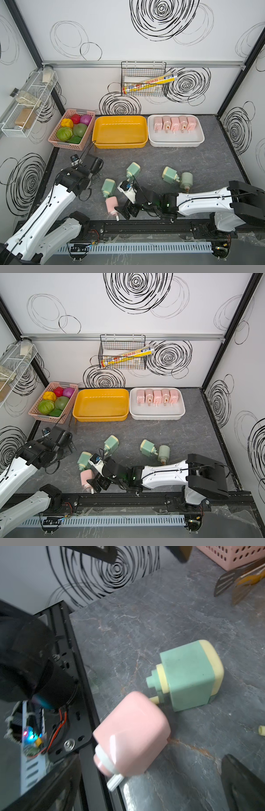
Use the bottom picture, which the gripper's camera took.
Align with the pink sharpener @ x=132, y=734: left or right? left
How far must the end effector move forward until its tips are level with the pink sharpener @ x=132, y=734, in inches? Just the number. 1.6
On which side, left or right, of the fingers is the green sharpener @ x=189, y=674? right
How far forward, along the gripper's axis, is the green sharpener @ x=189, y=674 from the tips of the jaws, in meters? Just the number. 0.083
